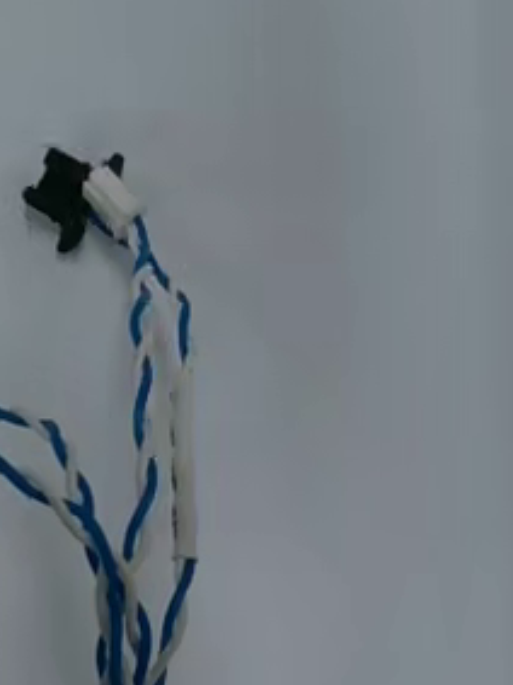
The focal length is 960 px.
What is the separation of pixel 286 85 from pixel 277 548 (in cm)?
6.7

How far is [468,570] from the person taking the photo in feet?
0.478

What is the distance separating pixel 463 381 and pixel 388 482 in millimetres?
18

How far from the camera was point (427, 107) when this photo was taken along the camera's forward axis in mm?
139

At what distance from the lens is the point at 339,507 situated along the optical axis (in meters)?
0.144

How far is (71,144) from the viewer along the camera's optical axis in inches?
5.38

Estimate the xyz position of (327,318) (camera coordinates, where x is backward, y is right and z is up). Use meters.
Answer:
(-0.141, 0.010, 0.003)

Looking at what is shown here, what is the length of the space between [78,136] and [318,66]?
0.035 metres

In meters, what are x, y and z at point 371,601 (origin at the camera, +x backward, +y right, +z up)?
(-0.146, 0.017, -0.039)

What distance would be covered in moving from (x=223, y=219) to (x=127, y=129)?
0.019m

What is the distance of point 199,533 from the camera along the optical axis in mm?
143

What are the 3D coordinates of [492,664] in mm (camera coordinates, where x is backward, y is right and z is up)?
(-147, 36, -49)

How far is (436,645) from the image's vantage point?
0.147m

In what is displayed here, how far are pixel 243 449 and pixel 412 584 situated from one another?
0.033 meters

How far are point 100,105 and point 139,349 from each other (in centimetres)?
3.5

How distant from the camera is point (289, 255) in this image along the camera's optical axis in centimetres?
14.0

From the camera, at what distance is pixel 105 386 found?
0.140 m

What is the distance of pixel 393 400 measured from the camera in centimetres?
14.3
